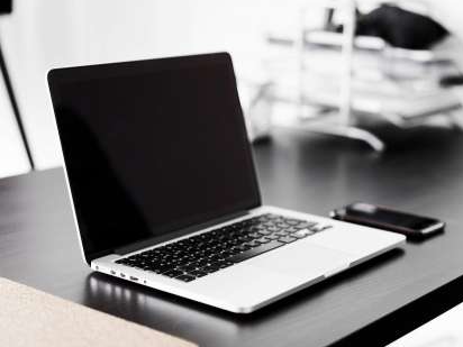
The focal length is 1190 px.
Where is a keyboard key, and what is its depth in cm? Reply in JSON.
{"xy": [255, 252], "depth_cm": 133.8}
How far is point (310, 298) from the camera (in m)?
1.252
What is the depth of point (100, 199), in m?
1.333
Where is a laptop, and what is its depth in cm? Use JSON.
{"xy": [187, 188], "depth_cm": 144.0}
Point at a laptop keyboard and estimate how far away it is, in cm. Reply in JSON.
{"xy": [221, 247], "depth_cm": 135.1}
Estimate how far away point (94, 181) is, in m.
1.332
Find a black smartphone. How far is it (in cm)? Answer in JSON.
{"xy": [389, 219], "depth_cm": 150.0}
